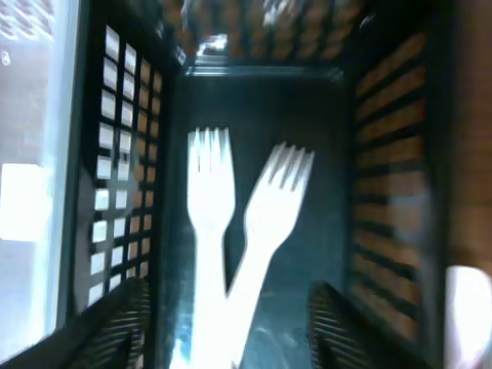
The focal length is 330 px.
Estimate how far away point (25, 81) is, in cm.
21.0
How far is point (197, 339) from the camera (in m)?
0.187
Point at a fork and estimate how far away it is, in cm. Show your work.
Position in the image: (277, 195)
Opposite edges: (228, 332), (295, 149)
Apparent size = √((295 − 228)² + (332 − 149)²) = 195 px
Actual size ≈ 10.8 cm
Depth = focal length × actual size ÷ apparent size = 330 × 10.8 ÷ 195 = 18.3 cm
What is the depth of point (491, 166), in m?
0.185
